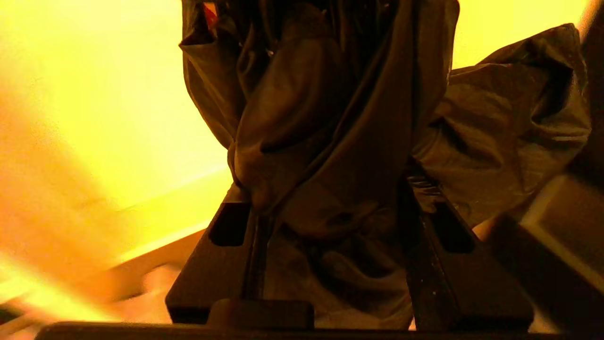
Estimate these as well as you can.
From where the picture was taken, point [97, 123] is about 0.266 meters away.
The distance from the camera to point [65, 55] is 0.231 meters.
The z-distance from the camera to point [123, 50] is 0.243 meters.
